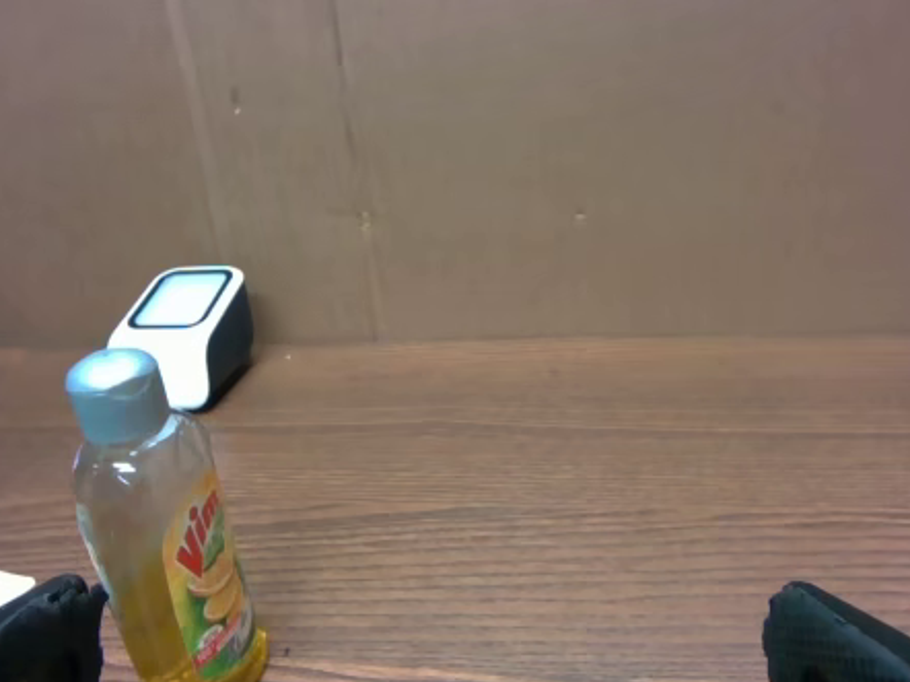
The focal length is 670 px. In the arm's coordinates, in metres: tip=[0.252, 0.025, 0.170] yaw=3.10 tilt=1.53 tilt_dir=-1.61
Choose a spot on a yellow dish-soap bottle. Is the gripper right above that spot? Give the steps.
Yellow dish-soap bottle: pixel (155, 528)
Spot straight below the gripper: below the picture
Error right in the picture ≈ -0.116 m
Error up in the picture ≈ 0.124 m
Picture right, in the arm's axes = (cos(yaw), sin(yaw)) = (cos(3.10), sin(3.10)) = (-0.999, 0.042)
Picture up, in the arm's axes = (-sin(yaw), cos(yaw)) = (-0.042, -0.999)
Move = error right * picture right + error up * picture up = -0.116 * (-0.999, 0.042) + 0.124 * (-0.042, -0.999) = (0.111, -0.129) m
Goal = tip + move = (0.252, 0.025) + (0.111, -0.129) = (0.363, -0.104) m
Length of the move = sqrt(0.111^2 + (-0.129)^2) = 0.170 m
Lined up (within 0.02 m)? 0.170 >= 0.02, so no
